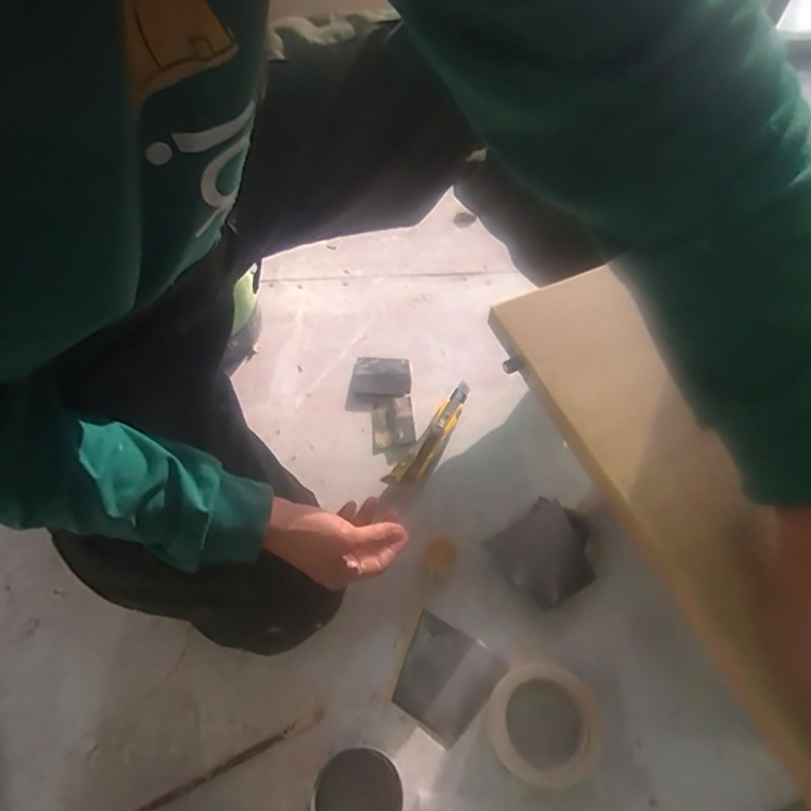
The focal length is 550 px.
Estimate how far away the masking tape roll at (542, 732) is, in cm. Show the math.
Opposite edges: (542, 661), (542, 788)
Actual size across the view ≈ 12.8 cm
Apparent size = 788 - 661 = 127 px
Distance = focal length · actual size / apparent size = 550 · 12.8 / 127 = 55.4 cm
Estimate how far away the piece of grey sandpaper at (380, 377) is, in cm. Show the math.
Opposite edges: (351, 376), (412, 379)
Actual size across the view ≈ 8.5 cm
Apparent size = √((412 - 351)² + (379 - 376)²) = 61 px
Distance = focal length · actual size / apparent size = 550 · 8.5 / 61 = 76.6 cm
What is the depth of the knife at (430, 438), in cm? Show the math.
Opposite edges: (468, 386), (388, 484)
Actual size across the view ≈ 16.8 cm
Apparent size = √((468 - 388)² + (484 - 386)²) = 127 px
Distance = focal length · actual size / apparent size = 550 · 16.8 / 127 = 72.8 cm
